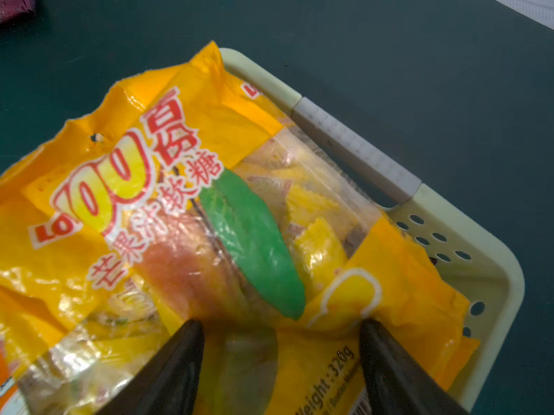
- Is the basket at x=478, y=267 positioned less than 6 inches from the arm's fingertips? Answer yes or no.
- Yes
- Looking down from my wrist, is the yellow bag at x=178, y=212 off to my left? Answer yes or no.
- Yes
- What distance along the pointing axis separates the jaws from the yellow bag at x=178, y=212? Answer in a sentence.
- The forward distance from the fingertips along the gripper's pointing direction to the yellow bag at x=178, y=212 is 0.7 centimeters.
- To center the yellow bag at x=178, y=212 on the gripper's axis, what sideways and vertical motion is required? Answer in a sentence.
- The alignment correction needed for the yellow bag at x=178, y=212 in the gripper's own frame is 3.4 centimeters left and 4.9 centimeters up.
